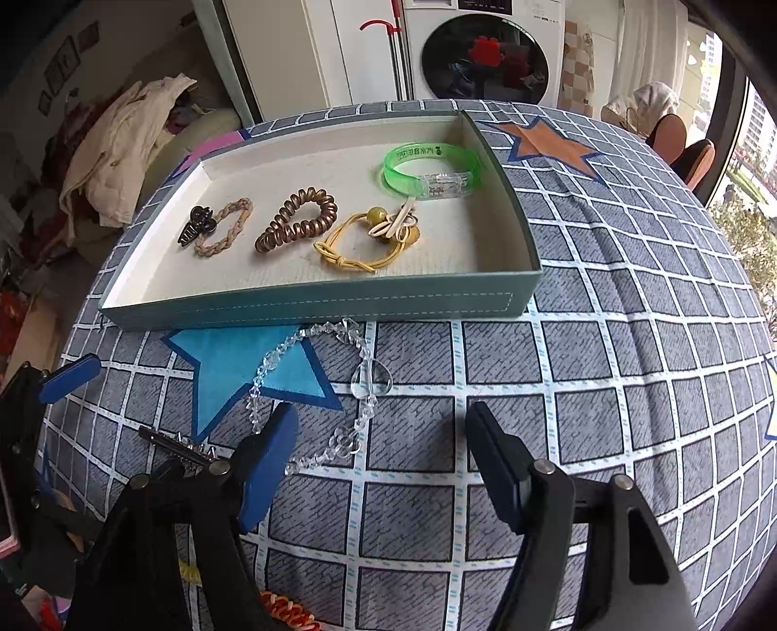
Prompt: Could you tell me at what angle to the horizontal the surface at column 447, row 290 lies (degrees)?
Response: 87

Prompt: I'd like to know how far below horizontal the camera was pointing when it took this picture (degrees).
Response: 57

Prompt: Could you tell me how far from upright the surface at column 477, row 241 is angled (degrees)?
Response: 88

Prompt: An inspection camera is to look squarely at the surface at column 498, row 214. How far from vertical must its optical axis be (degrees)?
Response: 76

